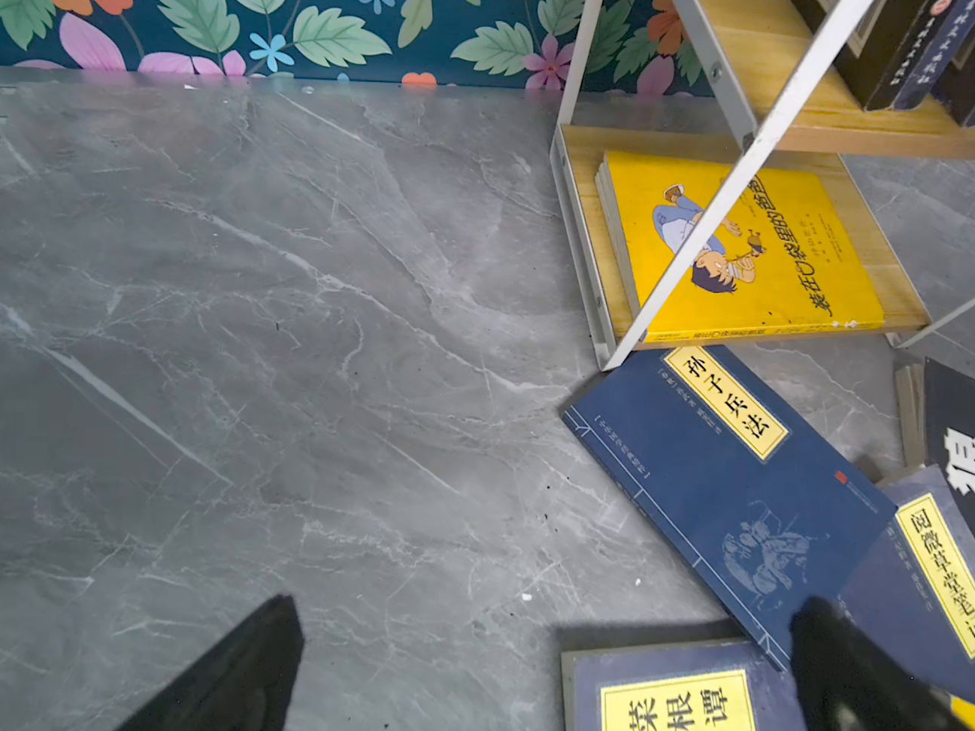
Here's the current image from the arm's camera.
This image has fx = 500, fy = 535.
If the goal is to close the gap to the yellow label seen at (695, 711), should the gripper travel up or down in the image?
A: up
B: down
Answer:
B
So, is the navy book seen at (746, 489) currently right of my fingers?
A: Yes
B: No
Answer:
A
From the yellow label, which vertical direction in the image leads to the navy book? Choose up or down.
A: up
B: down
Answer:
A
Seen in this image, does the gripper lie left or right of the yellow label?
A: right
B: left
Answer:
B
do the fingertips overshoot the yellow label when the gripper goes 20 cm forward?
A: Yes
B: No
Answer:
A
